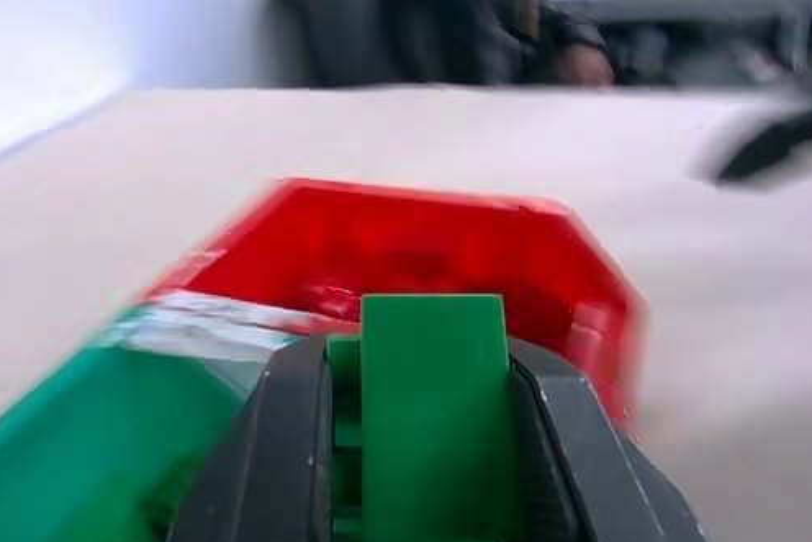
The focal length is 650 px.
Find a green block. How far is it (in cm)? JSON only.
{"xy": [439, 493], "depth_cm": 7.7}
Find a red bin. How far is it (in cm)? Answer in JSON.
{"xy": [326, 243], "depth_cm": 32.9}
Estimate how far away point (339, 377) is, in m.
0.09
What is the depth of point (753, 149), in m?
0.28
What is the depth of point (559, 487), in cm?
6.3
